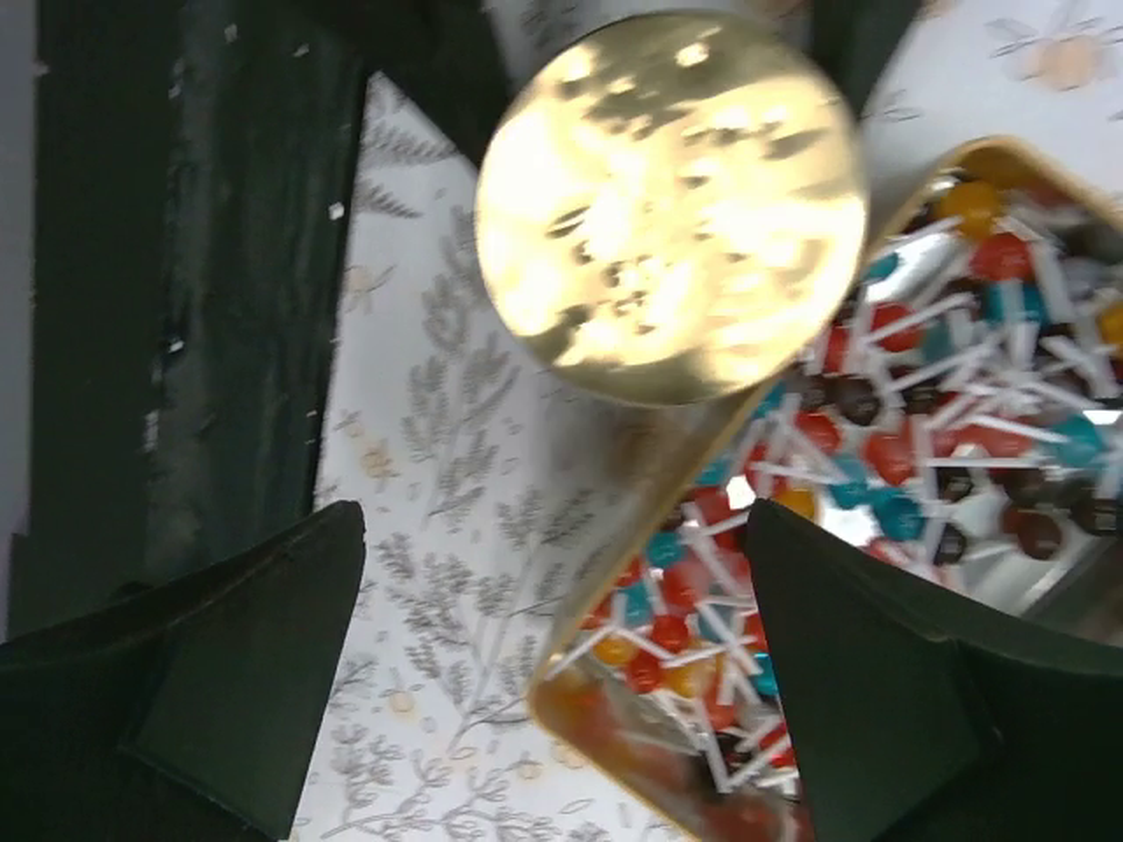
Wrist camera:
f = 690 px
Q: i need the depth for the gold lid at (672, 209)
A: Maybe 14.4 cm.
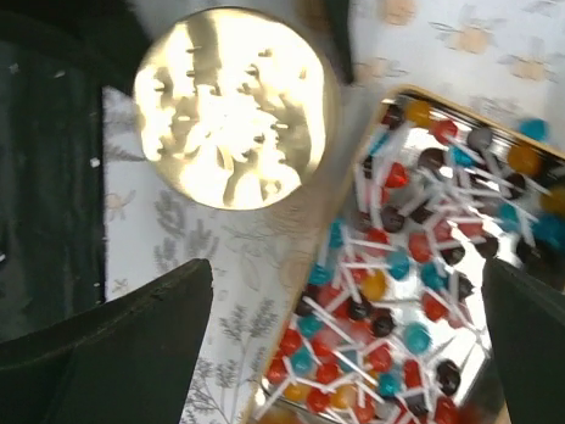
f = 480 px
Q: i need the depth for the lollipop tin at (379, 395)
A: Maybe 26.5 cm.
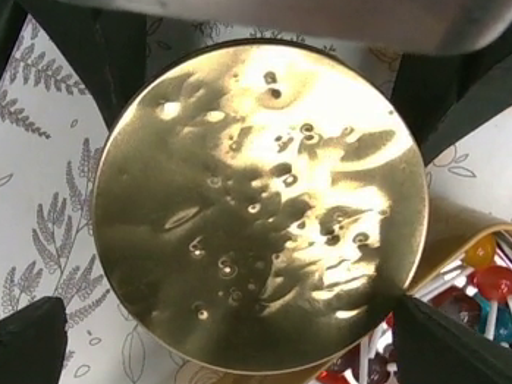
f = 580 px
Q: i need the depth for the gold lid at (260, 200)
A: Maybe 13.8 cm.
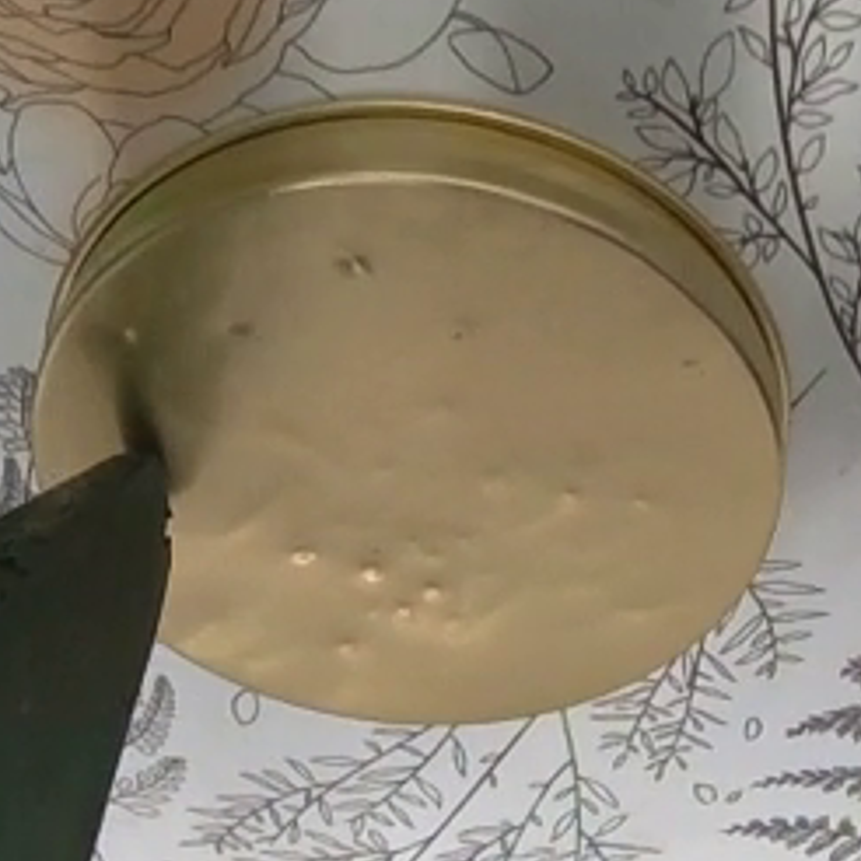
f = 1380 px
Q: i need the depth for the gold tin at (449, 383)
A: Maybe 14.3 cm.
